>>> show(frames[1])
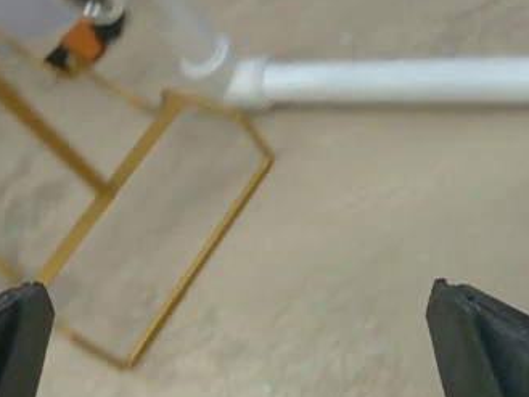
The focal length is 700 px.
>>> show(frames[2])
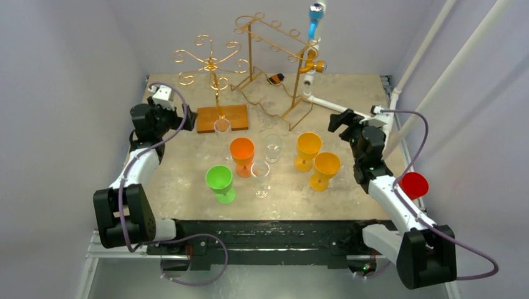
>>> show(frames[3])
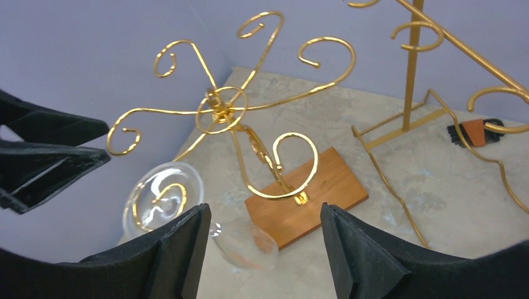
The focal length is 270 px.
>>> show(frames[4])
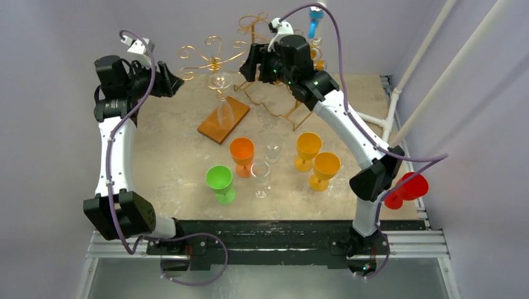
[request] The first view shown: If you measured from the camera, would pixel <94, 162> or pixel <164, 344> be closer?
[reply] Pixel <164, 344>.
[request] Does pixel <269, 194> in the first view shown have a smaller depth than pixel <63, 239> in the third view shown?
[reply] Yep.
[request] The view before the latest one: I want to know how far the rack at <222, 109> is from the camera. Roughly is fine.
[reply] 261 mm.
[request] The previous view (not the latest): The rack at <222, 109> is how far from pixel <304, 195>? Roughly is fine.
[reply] 297 mm.
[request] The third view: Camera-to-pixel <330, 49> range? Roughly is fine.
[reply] 547 mm.
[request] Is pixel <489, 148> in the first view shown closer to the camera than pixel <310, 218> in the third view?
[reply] Yep.
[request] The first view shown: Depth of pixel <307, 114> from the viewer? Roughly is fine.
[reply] 437 mm.
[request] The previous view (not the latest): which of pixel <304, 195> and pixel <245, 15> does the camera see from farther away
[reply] Pixel <245, 15>.
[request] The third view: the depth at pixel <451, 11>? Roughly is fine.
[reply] 365 mm.
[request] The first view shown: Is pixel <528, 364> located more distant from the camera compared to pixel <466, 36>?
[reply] Nope.
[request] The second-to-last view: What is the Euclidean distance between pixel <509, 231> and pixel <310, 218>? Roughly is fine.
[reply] 294 mm.
